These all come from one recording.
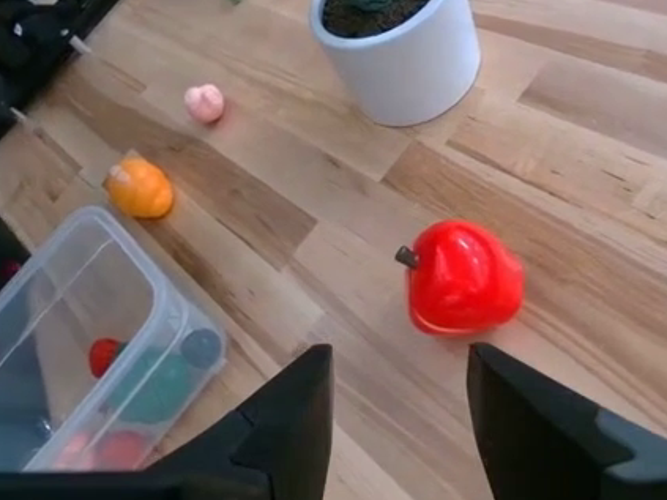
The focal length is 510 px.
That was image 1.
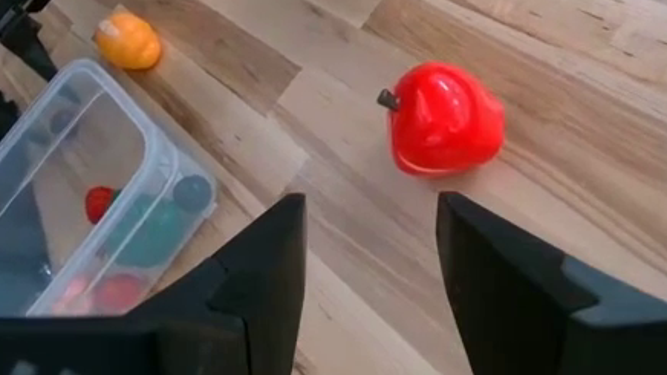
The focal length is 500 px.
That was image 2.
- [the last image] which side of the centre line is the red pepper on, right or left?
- right
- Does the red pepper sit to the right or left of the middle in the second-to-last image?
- right
